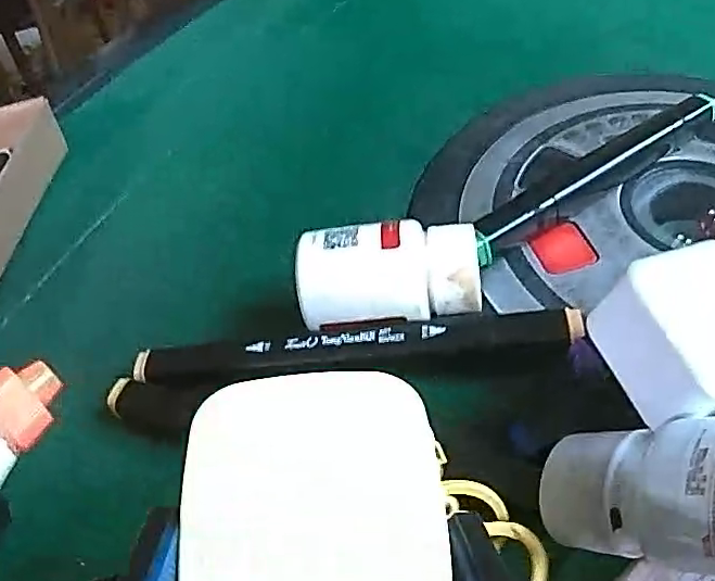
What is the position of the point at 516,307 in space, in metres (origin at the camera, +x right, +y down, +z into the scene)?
(0.053, 0.005, 0.218)

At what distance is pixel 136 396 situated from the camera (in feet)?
0.678

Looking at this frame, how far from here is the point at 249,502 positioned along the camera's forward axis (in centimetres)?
10.5

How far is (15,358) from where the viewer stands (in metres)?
0.251

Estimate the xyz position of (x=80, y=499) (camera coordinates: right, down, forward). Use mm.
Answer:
(-90, 67, 196)

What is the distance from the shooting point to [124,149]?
365 millimetres

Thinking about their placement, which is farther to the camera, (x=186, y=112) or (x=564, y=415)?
(x=186, y=112)

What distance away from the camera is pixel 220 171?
32.1 cm

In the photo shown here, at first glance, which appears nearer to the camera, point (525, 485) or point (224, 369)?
point (525, 485)

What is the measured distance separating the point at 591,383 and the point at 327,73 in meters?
0.259

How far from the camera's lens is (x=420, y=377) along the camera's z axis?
0.205m

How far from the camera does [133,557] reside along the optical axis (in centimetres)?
9.2

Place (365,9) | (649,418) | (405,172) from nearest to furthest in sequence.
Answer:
(649,418) → (405,172) → (365,9)

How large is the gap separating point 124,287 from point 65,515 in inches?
4.21

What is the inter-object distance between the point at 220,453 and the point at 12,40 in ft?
8.608

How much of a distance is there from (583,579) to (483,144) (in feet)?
0.647

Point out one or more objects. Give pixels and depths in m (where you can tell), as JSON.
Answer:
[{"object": "flat cream case", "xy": [313, 541], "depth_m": 0.100}, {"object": "gold key ring", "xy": [477, 508]}]

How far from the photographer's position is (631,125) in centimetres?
28.2
